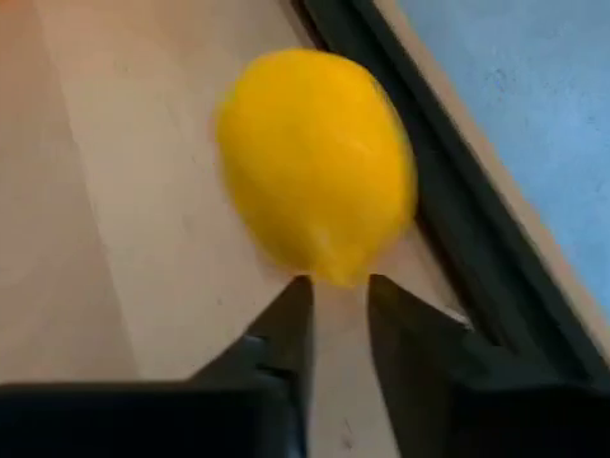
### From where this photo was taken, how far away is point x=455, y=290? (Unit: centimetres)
The camera sees point x=455, y=290 at a depth of 13 cm.

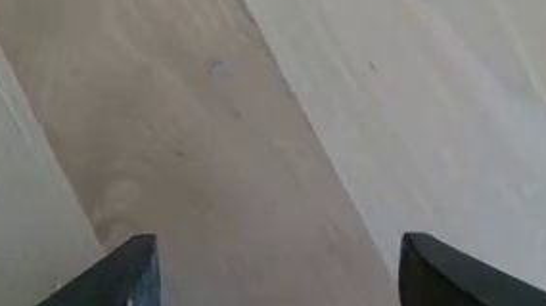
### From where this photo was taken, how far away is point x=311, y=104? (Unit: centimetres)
The camera sees point x=311, y=104 at a depth of 13 cm.

